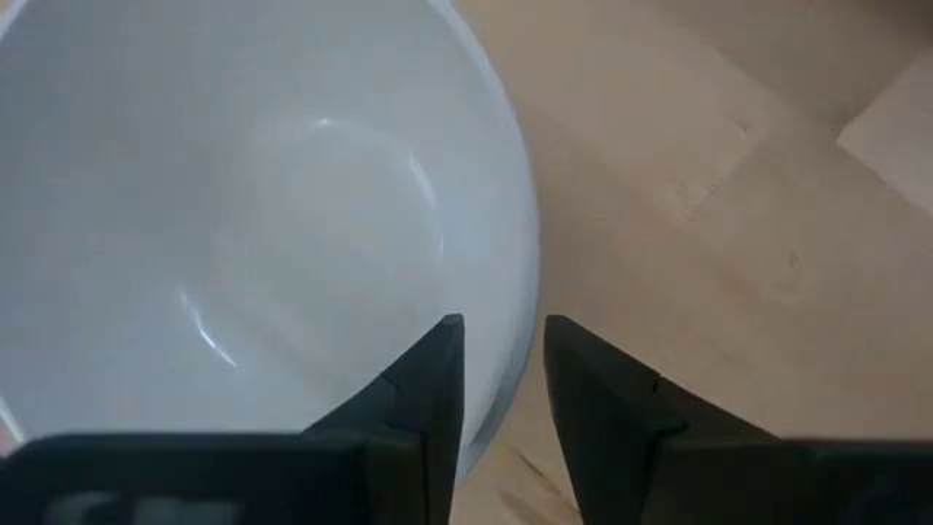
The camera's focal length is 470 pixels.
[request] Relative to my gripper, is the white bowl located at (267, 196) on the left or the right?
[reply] left
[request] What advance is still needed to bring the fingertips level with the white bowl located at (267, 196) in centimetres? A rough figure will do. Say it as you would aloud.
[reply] six centimetres
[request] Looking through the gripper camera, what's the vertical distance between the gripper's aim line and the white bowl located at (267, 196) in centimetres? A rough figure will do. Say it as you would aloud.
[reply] up: two centimetres
